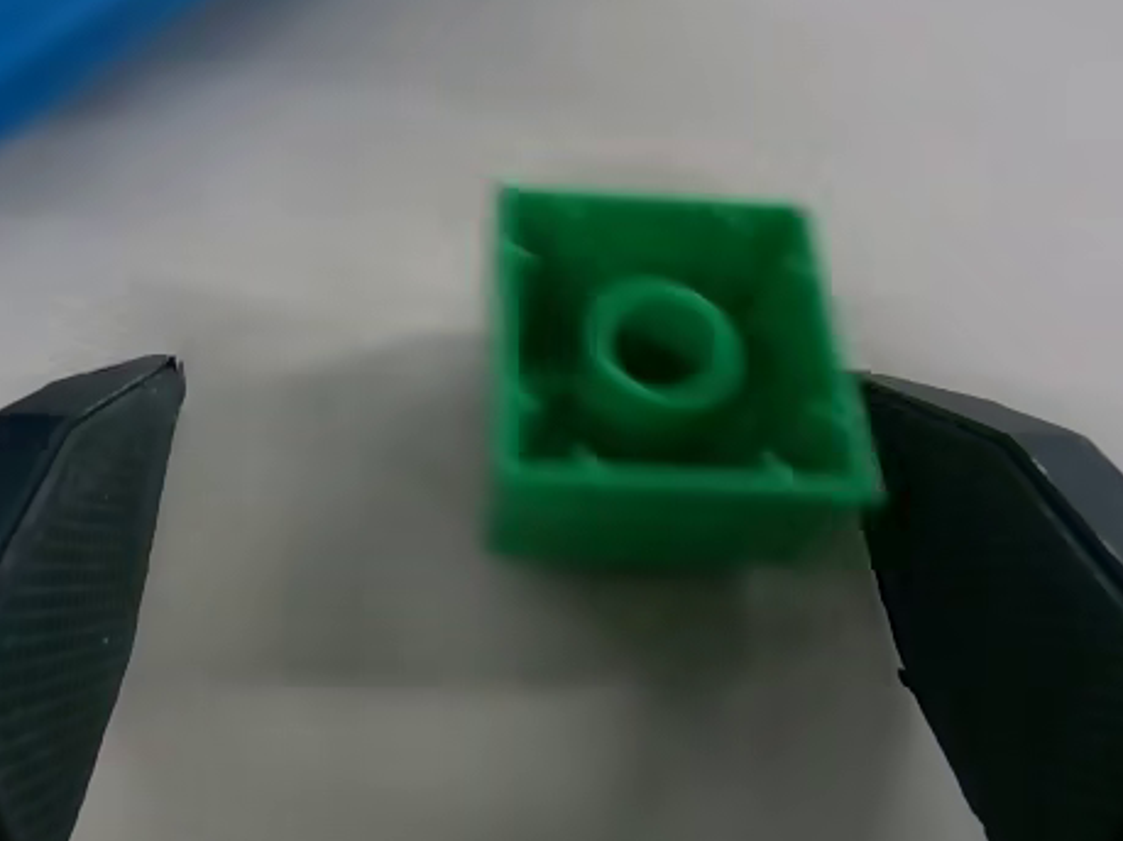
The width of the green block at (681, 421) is 0.03 m.
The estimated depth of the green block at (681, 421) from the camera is 0.09 m.
